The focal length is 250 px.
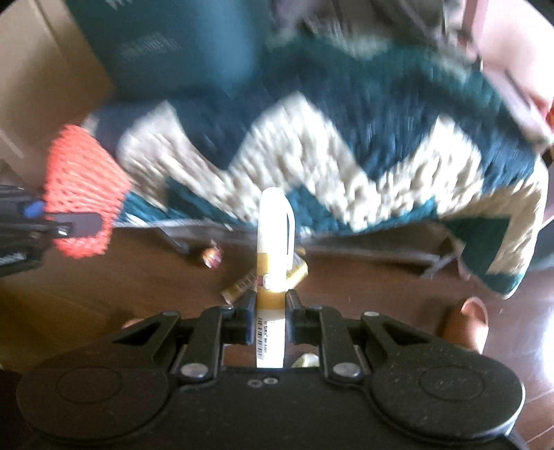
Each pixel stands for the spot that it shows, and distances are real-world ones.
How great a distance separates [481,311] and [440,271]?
0.138m

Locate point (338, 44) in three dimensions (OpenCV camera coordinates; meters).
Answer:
(0.091, -0.250, 0.263)

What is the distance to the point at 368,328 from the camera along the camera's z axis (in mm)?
77

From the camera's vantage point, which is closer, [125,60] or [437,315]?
[125,60]

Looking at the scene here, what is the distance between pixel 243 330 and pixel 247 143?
17.0 cm

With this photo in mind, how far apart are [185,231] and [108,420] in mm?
463

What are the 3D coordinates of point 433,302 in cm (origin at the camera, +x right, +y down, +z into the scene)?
(34.3, 13.8, 45.1)

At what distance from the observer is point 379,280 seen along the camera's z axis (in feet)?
1.596

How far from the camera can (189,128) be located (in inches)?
8.60

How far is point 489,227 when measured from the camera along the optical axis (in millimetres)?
246

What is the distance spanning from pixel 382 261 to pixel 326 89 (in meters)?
0.386

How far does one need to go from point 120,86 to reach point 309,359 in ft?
1.673

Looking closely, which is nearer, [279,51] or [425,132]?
[425,132]

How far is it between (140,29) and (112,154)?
0.140m

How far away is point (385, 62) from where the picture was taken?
0.778 ft

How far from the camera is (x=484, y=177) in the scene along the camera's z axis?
184 millimetres

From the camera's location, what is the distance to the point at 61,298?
1.878ft

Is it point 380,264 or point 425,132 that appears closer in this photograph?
point 425,132

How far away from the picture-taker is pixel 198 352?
0.064 m

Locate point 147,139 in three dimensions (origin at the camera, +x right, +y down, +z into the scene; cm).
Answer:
(-12.1, -9.7, 22.8)

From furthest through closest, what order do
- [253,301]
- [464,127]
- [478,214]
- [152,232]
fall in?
[152,232], [478,214], [464,127], [253,301]

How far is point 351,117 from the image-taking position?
0.199 metres

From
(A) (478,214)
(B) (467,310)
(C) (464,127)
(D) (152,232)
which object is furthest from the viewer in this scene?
(D) (152,232)
